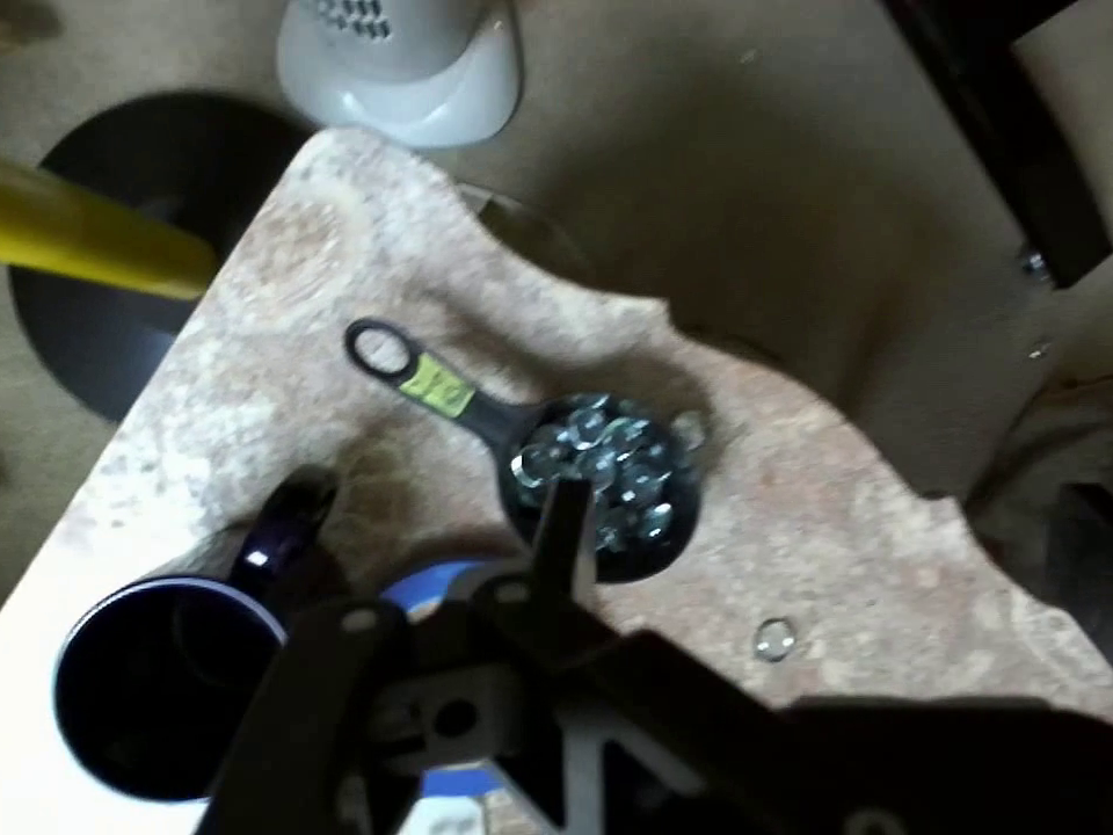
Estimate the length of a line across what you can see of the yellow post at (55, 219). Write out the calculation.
True span ≈ 6.0 cm
Endpoints: (38, 268), (68, 183)
Span in the image = √((68 − 38)² + (268 − 183)²) = 90 px
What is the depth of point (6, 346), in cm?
86.4
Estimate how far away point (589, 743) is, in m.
0.094
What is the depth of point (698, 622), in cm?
42.5
